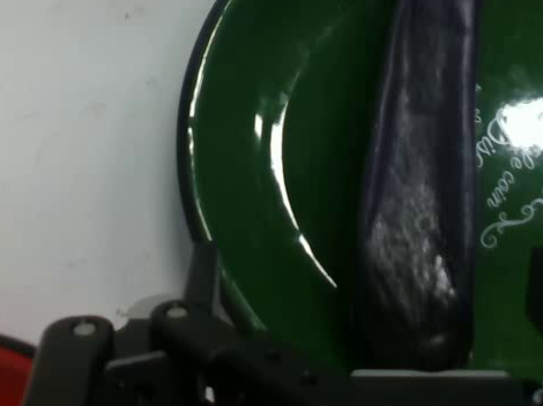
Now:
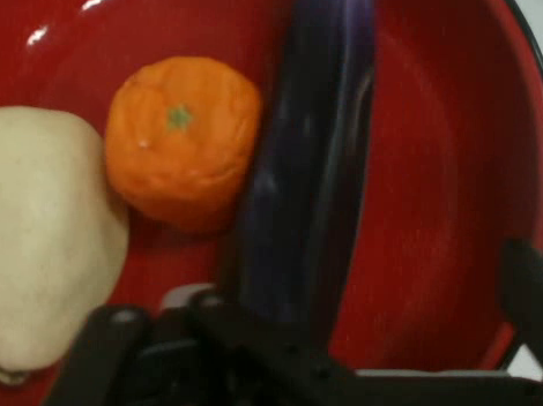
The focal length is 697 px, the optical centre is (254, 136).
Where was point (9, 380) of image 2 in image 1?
out of view
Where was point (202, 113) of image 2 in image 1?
out of view
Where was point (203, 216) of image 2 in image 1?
out of view
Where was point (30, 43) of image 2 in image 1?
out of view
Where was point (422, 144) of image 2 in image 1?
out of view
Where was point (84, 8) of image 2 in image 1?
out of view
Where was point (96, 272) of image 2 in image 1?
out of view
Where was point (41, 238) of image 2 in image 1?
out of view
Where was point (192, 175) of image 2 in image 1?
out of view
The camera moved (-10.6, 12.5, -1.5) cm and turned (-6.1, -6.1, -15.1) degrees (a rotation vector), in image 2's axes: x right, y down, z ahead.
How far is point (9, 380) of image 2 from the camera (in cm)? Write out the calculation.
In image 1: out of view, so can't triangulate
Estimated depth ≈ 23.7 cm
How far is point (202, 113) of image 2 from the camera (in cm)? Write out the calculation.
In image 1: out of view, so can't triangulate
Estimated depth ≈ 23.1 cm
